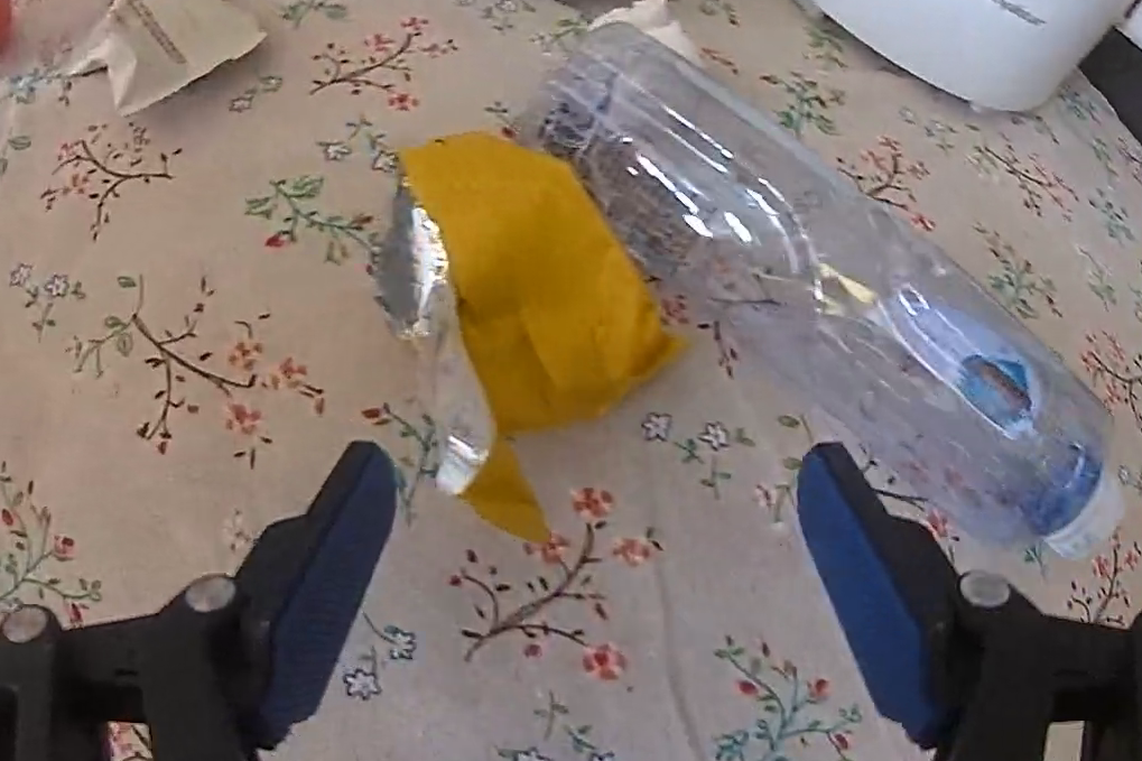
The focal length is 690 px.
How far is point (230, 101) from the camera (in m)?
0.225
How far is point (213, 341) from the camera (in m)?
0.179
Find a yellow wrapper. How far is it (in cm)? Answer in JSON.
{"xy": [557, 314], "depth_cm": 18.4}
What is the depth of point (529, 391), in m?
0.176
